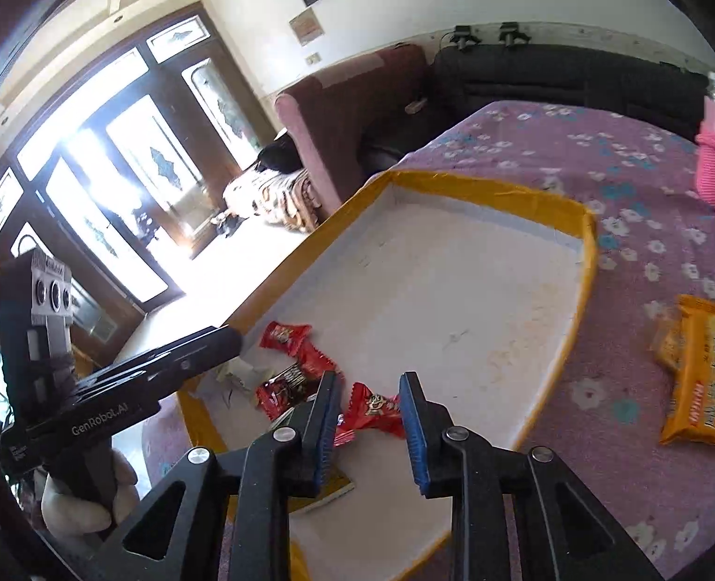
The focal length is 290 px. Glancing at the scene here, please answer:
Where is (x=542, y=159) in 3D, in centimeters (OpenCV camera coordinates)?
(24.0, -17.7, 29.3)

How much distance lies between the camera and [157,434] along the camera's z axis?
226 millimetres

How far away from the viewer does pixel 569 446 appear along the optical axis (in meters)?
0.114

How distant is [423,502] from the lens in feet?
0.414

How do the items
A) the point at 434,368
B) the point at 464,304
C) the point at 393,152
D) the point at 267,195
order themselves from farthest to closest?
the point at 267,195
the point at 393,152
the point at 464,304
the point at 434,368

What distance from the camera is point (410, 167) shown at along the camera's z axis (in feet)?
1.186

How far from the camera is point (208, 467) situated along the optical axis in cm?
5.9

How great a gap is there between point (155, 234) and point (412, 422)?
3062 millimetres

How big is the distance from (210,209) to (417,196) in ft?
9.810

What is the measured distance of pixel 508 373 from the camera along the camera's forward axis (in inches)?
6.21

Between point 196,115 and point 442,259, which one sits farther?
point 196,115

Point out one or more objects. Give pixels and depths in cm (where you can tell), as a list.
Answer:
- cloth [607, 395]: 11.9 cm
- tray [453, 273]: 22.7 cm
- red packet [374, 406]: 16.6 cm
- orange biscuit pack [696, 371]

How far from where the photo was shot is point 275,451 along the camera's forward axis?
0.220ft

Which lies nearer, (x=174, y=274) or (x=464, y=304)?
(x=464, y=304)

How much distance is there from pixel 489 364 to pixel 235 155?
10.659 feet

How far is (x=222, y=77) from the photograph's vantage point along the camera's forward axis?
7.202ft

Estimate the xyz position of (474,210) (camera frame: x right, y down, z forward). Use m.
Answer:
(0.112, -0.079, 0.256)

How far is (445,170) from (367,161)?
1081mm
